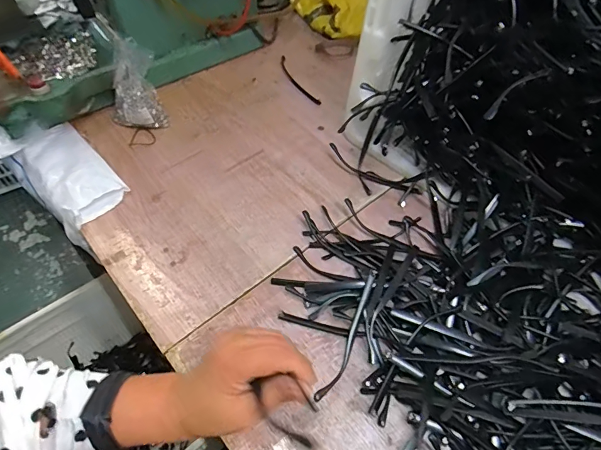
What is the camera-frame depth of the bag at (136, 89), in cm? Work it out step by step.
Opposite edges: (125, 39), (125, 126)
Physical size parallel to the image plane ≈ 11.9 cm
Apparent size = 126 − 39 = 87 px
Focal length ≈ 410 px
Depth = focal length × physical size ÷ apparent size = 410 × 11.9 ÷ 87 = 56.1 cm
